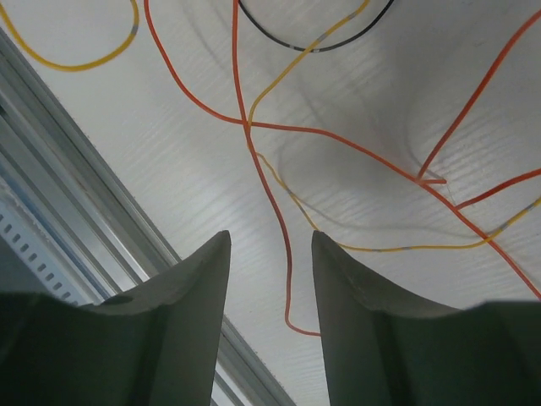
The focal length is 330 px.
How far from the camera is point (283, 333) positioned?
0.246m

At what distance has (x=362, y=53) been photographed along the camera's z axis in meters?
0.155

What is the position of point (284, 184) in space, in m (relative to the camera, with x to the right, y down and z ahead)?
(0.006, -0.012, 0.195)

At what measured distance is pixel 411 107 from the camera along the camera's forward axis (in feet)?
0.515

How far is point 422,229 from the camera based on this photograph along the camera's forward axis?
17.9 centimetres

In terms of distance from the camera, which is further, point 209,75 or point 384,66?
point 209,75

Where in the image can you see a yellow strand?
(384,249)

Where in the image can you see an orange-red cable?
(290, 269)

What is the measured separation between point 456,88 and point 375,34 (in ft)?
0.144

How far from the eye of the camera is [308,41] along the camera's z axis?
0.524ft

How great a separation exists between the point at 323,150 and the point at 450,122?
6.2cm

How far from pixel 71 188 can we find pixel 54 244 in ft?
0.194

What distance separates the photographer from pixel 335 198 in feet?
0.617

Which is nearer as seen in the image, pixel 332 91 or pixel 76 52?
pixel 332 91

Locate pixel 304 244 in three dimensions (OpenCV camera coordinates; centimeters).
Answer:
(1.9, 2.4, 20.7)

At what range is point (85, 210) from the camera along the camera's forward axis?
0.830 feet

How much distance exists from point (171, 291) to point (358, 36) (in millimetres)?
138

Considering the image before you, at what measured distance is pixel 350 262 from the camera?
0.107 m

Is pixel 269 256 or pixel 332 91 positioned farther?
pixel 269 256
